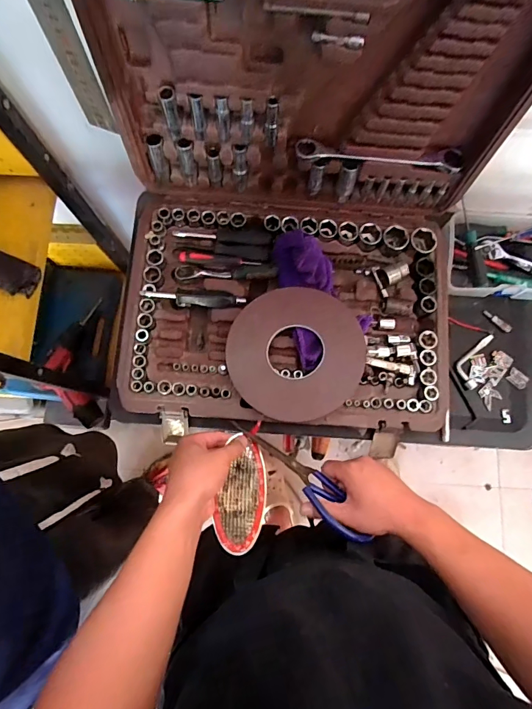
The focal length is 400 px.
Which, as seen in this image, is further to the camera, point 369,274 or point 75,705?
point 369,274

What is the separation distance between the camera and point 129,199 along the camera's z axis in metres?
0.743

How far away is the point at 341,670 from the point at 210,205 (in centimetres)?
57.7

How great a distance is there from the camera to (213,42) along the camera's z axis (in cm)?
41.2

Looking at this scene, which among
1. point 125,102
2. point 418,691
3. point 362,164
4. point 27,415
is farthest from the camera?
point 27,415

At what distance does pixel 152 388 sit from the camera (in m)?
0.553

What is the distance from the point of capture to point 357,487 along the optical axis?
49.0 centimetres

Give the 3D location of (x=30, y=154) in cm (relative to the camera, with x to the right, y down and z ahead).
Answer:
(-34.7, -29.4, 59.3)

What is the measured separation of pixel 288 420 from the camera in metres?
0.547

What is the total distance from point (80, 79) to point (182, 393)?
36.5cm

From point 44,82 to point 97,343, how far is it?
21.99 inches

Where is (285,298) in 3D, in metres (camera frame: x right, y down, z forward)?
(0.029, -0.081, 0.587)

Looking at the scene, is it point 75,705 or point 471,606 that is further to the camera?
point 471,606

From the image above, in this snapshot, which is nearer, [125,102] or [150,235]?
[125,102]

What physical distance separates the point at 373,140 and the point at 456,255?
237 millimetres

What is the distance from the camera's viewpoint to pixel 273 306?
58.2 cm

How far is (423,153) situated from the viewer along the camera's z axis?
20.57 inches

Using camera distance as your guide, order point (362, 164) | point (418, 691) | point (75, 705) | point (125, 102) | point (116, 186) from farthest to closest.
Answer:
1. point (116, 186)
2. point (362, 164)
3. point (125, 102)
4. point (75, 705)
5. point (418, 691)

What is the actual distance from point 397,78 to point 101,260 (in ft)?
2.338

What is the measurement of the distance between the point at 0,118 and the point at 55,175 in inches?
4.79

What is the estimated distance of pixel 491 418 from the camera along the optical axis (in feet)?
2.041

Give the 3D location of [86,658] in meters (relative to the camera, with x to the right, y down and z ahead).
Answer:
(-0.146, 0.247, 0.328)

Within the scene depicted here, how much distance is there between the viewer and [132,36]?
1.387ft
